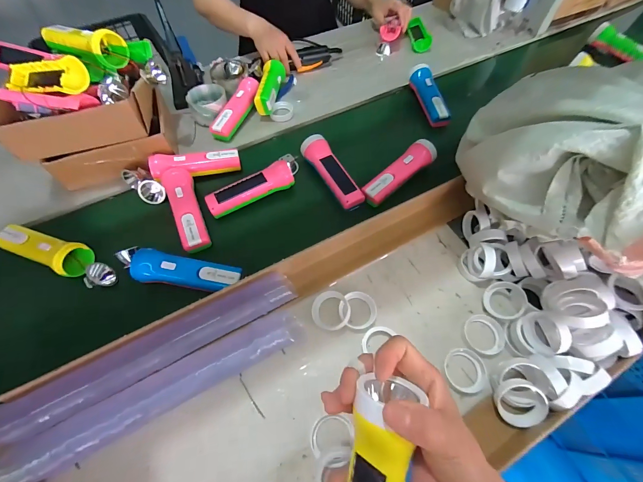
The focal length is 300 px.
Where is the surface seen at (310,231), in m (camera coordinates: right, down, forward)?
(-0.021, -0.017, 0.544)

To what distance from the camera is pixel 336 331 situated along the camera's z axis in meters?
0.422

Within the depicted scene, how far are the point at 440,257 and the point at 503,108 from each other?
22.5 centimetres

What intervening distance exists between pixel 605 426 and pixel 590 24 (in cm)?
121.3

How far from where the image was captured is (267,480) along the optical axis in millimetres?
343

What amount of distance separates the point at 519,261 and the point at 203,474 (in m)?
0.490

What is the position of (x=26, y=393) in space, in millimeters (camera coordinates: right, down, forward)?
(-339, 175, 341)

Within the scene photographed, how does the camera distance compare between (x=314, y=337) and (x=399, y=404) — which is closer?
(x=399, y=404)

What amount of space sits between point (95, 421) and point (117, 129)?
438mm

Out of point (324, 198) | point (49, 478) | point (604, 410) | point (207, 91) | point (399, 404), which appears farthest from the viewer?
point (604, 410)

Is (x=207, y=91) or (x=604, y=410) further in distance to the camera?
(x=604, y=410)

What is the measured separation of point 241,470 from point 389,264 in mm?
330

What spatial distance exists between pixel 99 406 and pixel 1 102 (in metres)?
0.507

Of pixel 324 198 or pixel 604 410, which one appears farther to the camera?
pixel 604 410

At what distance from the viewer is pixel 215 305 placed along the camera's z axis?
39.2 centimetres

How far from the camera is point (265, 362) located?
402 millimetres

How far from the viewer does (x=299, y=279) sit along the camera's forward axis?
451 mm

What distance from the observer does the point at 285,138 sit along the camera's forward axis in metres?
0.663

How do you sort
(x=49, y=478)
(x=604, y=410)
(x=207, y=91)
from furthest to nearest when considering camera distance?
(x=604, y=410), (x=207, y=91), (x=49, y=478)

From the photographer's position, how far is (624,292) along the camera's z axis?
0.402m

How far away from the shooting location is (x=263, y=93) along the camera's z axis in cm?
62.7

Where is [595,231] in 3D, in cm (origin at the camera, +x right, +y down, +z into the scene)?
(27.4, -0.9, 29.7)

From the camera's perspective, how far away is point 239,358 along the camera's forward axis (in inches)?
14.79
